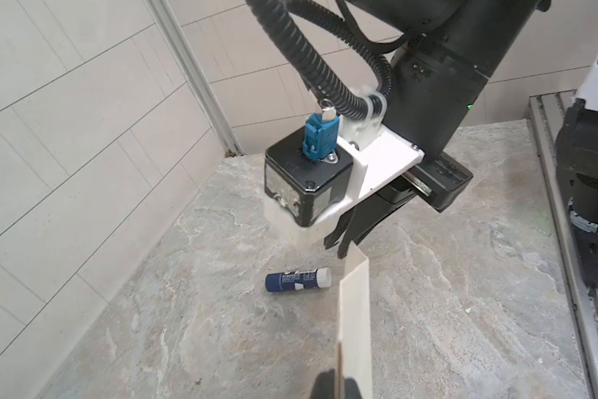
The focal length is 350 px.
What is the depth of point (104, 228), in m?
0.67
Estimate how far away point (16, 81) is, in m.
0.56
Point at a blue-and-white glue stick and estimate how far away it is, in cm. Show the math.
Pixel: (299, 279)
Opposite edges: (264, 283), (331, 277)
Size in the image = sqrt((331 - 264)^2 + (283 - 277)^2) = 67 px
Real size ≈ 10.1 cm
Depth = focal length * real size / size in the image = 350 * 10.1 / 67 = 52.8 cm
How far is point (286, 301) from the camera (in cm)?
51.6
